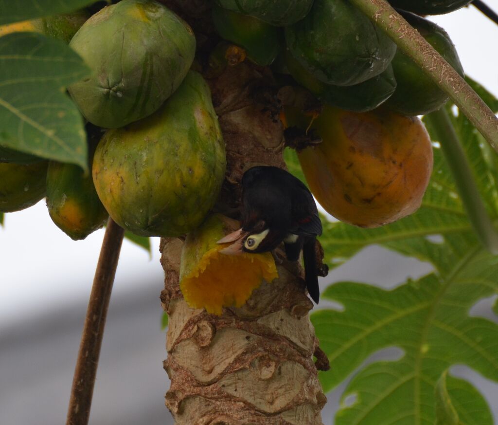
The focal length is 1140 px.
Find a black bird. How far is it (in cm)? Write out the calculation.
Position in the image: (277, 219)
Edges: (250, 168), (317, 302)
Span in pixels = sqrt((317 - 250)^2 + (302 - 168)^2) = 150 px
True span: about 16.9 cm
Distance = focal length * true span / span in pixels = 1140 * 16.9 / 150 = 128.4 cm
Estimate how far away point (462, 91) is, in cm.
115.6
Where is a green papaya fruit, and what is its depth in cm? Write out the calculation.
Position in the image: (164, 165)
Edges: (125, 228), (208, 89)
Span in pixels = sqrt((208 - 125)^2 + (228 - 89)^2) = 162 px
True span: about 18.1 cm
Distance = focal length * true span / span in pixels = 1140 * 18.1 / 162 = 127.4 cm
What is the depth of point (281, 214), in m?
1.279
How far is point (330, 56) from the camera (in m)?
1.311
